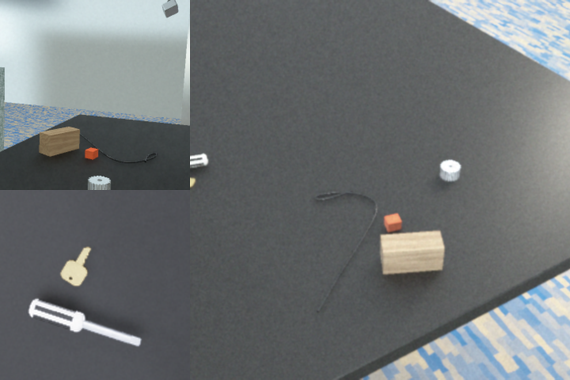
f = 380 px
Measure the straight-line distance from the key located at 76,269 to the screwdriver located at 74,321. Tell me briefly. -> About 0.053 m, straight-line.
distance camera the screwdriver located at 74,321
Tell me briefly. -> About 0.386 m.
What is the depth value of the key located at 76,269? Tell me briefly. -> It's roughly 0.380 m from the lens.
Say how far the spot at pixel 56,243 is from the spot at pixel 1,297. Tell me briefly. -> About 0.093 m.
